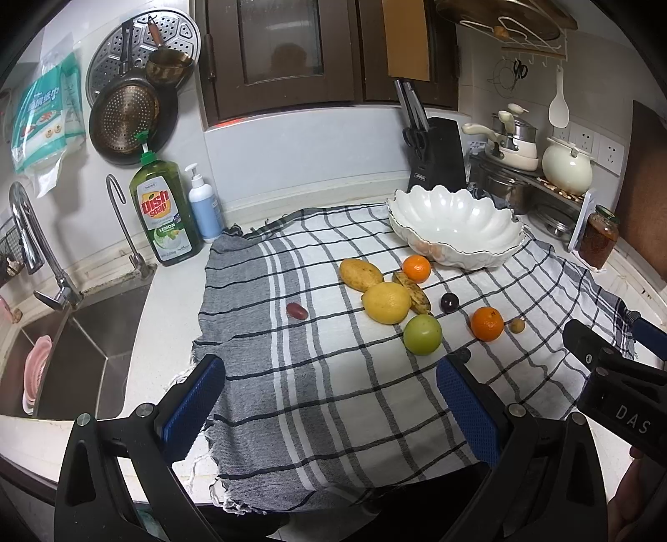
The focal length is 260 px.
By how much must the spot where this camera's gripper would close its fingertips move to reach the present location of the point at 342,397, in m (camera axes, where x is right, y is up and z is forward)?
(0.013, -0.092, 0.134)

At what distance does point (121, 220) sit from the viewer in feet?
1.342

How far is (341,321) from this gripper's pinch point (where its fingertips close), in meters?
0.221

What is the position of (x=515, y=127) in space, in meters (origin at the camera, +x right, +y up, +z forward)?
(0.499, 0.420, 0.462)

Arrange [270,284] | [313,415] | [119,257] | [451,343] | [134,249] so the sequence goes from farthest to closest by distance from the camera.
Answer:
[119,257]
[134,249]
[270,284]
[451,343]
[313,415]

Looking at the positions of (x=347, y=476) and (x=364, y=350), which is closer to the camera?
(x=347, y=476)

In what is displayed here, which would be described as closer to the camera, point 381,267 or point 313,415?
point 313,415

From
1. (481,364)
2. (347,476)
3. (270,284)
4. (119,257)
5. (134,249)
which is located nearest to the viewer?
(347,476)

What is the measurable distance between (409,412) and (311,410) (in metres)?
0.106

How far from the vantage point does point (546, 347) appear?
270 millimetres

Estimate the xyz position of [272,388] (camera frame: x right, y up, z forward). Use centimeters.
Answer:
(-6.7, -12.3, 27.8)

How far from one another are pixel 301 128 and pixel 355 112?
0.144m

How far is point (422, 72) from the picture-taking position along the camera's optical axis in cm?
56.1

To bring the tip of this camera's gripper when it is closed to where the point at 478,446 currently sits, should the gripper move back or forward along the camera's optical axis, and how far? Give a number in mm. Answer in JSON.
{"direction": "back", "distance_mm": 69}

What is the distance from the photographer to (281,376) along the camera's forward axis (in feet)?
0.950

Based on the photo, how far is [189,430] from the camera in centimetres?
6.8

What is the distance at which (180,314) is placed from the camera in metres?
0.381

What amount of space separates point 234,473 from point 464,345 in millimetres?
314

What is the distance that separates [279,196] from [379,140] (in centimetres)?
30.6

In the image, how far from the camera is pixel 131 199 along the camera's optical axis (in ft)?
1.520

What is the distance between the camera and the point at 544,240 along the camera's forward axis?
49.0 cm

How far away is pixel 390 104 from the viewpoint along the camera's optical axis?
1.904 feet

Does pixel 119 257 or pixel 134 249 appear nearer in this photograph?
pixel 134 249

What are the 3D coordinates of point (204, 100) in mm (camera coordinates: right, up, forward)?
(-305, 444, 449)

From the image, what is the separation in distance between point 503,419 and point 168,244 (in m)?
0.585

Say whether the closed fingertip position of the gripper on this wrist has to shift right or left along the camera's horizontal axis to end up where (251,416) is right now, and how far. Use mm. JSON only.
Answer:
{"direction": "left", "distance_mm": 88}

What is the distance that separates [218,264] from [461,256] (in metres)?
0.439
